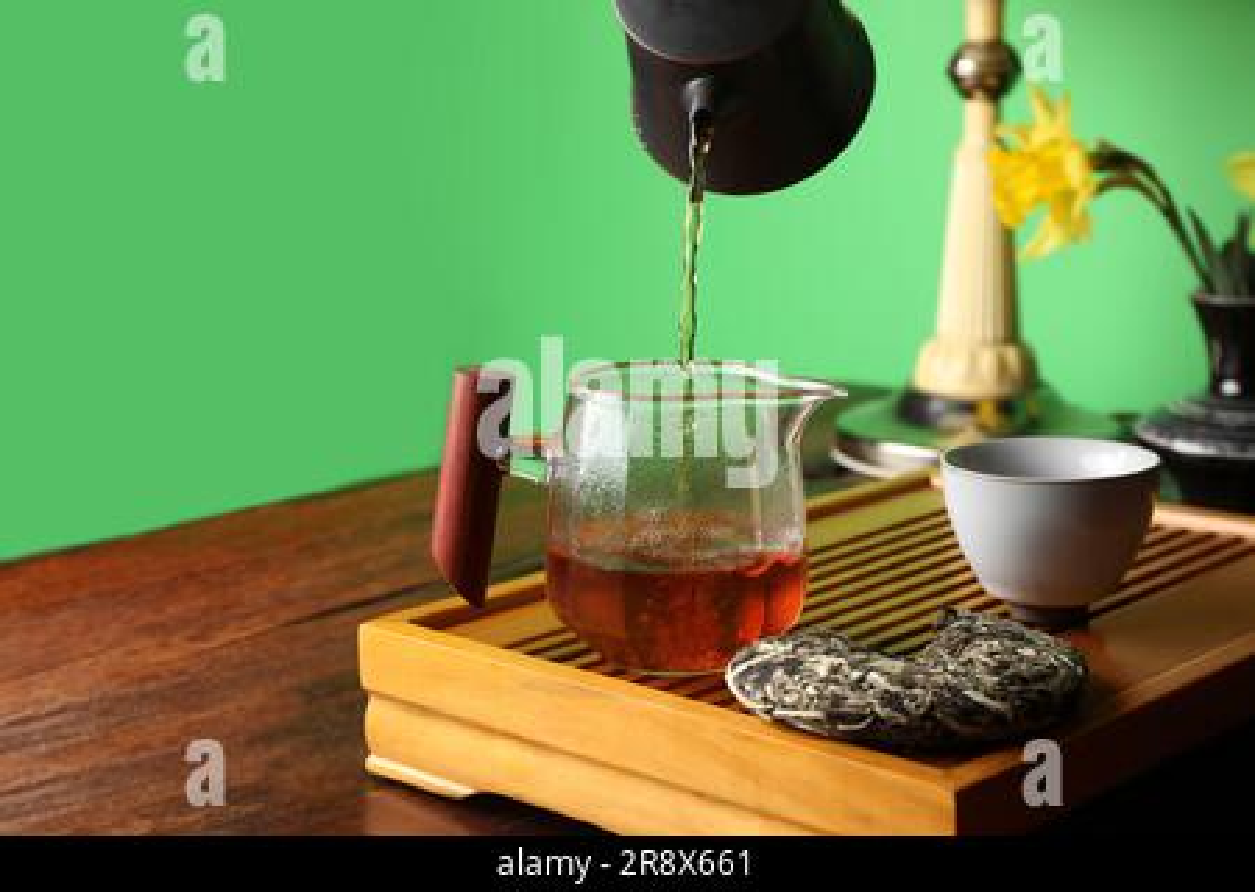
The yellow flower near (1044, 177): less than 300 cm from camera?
yes
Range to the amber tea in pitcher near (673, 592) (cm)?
95.5 cm
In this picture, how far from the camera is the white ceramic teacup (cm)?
101.4 cm
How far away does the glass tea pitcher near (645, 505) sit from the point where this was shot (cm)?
96.3 cm
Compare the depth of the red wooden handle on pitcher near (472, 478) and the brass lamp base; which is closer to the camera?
the red wooden handle on pitcher
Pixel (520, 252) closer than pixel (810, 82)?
no
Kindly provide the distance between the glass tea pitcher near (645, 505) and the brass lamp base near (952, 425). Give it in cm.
47.8 cm
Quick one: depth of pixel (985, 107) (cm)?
141.9 cm
